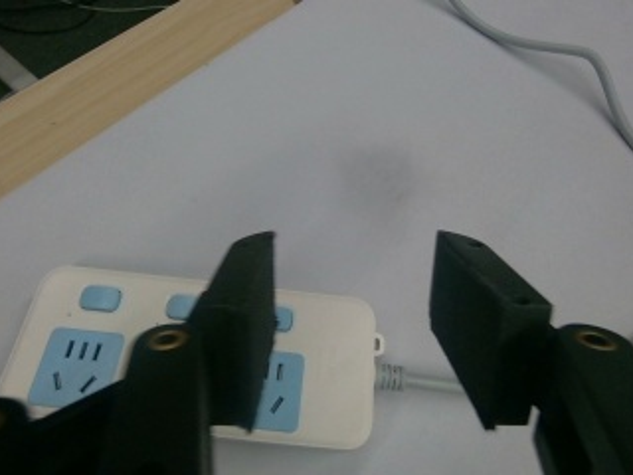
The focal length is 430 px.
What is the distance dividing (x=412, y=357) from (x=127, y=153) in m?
0.219

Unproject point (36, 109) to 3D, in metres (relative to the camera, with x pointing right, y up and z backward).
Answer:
(-0.209, 0.095, -0.318)

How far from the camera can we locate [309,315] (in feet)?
0.700

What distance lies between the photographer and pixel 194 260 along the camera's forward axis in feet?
0.825

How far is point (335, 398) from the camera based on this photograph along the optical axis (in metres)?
0.196

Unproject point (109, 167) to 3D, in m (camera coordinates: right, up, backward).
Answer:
(-0.134, 0.045, -0.276)

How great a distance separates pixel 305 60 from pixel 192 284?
20.6 cm

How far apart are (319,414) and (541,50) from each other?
1.061ft

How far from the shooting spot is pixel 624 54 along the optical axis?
0.359 meters

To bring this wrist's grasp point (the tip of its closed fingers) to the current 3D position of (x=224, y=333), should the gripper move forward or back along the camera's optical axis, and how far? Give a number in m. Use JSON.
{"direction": "back", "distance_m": 0.041}

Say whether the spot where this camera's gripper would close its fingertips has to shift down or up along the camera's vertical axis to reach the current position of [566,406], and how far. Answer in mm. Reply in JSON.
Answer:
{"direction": "down", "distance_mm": 18}

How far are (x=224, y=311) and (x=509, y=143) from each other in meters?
0.292

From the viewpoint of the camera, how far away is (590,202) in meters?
0.289

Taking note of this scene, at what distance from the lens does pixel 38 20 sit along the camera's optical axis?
1.217m

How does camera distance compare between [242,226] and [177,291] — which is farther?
[242,226]

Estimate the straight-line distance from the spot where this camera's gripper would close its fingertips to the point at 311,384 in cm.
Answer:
10.5

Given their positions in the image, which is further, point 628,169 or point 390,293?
point 628,169

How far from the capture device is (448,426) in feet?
0.718

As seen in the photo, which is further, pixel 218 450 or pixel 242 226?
pixel 242 226

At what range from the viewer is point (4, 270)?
0.241 m

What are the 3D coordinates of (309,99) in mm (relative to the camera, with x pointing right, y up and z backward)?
(-5, 100, -314)

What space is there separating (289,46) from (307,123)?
79mm

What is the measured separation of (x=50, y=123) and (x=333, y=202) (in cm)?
21.8

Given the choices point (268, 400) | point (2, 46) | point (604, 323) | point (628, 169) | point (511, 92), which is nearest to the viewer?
point (268, 400)

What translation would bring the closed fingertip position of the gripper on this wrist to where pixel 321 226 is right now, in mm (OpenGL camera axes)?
(-7, 14, -154)

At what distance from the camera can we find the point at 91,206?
263 millimetres

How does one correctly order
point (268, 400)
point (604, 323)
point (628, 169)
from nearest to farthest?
point (268, 400) → point (604, 323) → point (628, 169)
